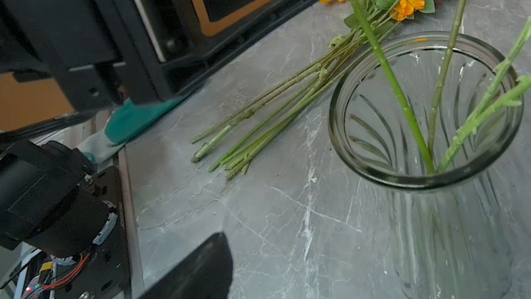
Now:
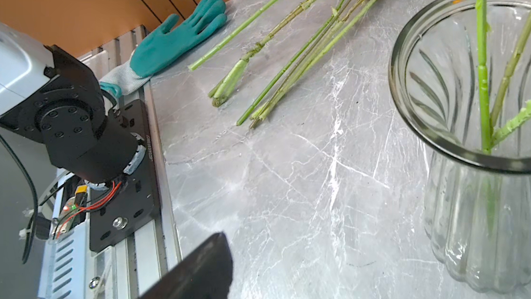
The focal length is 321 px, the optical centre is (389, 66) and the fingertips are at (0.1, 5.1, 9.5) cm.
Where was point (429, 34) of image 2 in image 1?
[368, 79]
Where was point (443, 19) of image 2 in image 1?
[379, 65]
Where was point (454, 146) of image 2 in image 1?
[382, 173]
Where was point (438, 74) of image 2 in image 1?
[379, 114]
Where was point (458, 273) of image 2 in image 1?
out of view
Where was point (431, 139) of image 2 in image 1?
[360, 168]
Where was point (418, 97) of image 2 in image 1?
[357, 135]
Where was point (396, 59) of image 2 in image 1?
[336, 104]
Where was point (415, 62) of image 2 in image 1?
[355, 105]
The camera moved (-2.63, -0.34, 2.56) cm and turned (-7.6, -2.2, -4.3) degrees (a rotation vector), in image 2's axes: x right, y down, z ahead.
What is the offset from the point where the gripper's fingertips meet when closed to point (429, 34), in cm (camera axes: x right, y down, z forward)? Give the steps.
In image 1: (368, 79)
Lens distortion: small
With the camera's turn undone = (368, 79) rotated by (7.6, 2.2, 4.3) degrees = (381, 35)
Disparity in x = 381 - 429 = -48 px
Pixels from centre = 381 - 389 = -8 px
Depth = (focal length * move right - pixels from centre * move ahead) / disparity = (321 * (-2.63) - (-8) * 2.56) / (-48) = (-844.23 - (-20.48)) / (-48) = -823.75 / (-48) = 17.2 cm
Right of the camera = (x - centre x) * depth / focal length = (429 - 389) * 17.2 / 321 = 2.1 cm
Down from the camera = (y - centre y) * depth / focal length = (34 - 66) * 17.2 / 321 = -1.7 cm
Offset = (right, down, depth) - fingertips = (2.1, -1.7, 17.2) - (0.1, 5.1, 9.5) = (2.0, -6.8, 7.7) cm
Is that point where the fingertips would close? no
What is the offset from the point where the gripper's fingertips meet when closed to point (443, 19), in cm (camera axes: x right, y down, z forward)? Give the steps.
In image 1: (379, 65)
Lens distortion: small
With the camera's turn undone = (379, 65) rotated by (7.6, 2.2, 4.3) degrees = (393, 22)
Disparity in x = 393 - 443 = -50 px
Pixels from centre = 393 - 389 = 4 px
Depth = (focal length * move right - pixels from centre * move ahead) / disparity = (321 * (-2.63) - 4 * 2.56) / (-50) = (-844.23 - 10.24) / (-50) = -854.47 / (-50) = 17.1 cm
Right of the camera ~ 2.9 cm
Down from the camera ~ -2.3 cm
Offset = (right, down, depth) - fingertips = (2.9, -2.3, 17.1) - (0.1, 5.1, 9.5) = (2.8, -7.4, 7.6) cm
Is that point where the fingertips would close? no
